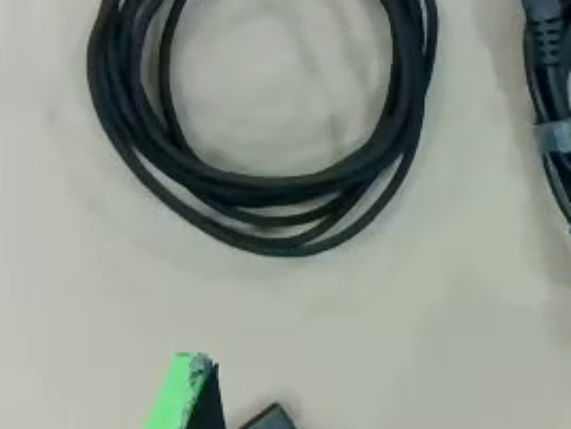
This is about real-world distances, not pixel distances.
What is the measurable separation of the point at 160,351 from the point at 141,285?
29mm

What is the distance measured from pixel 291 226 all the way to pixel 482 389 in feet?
0.364

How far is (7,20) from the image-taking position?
0.305 meters

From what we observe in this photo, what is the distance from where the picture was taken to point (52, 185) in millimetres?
313

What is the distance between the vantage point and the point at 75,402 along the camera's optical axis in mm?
323

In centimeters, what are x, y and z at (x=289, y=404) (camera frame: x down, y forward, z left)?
(8.1, 32.3, 0.0)

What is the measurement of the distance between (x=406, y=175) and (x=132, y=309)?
4.97 inches

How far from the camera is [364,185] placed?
305mm

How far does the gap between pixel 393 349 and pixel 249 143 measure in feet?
0.345

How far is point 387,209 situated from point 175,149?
0.090m

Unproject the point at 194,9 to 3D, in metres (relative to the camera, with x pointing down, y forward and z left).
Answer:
(-0.083, 0.306, 0.039)

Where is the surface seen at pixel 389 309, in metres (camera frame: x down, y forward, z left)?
(0.040, 0.319, -0.043)

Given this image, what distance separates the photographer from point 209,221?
30.9 centimetres

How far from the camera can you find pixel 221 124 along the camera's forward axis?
31.1 cm

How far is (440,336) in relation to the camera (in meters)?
0.321

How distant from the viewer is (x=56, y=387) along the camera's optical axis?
322 millimetres

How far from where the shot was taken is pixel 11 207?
314 mm

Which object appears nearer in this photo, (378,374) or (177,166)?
(177,166)

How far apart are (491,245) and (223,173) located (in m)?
0.116

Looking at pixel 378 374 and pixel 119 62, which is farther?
pixel 378 374

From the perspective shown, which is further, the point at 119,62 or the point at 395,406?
the point at 395,406
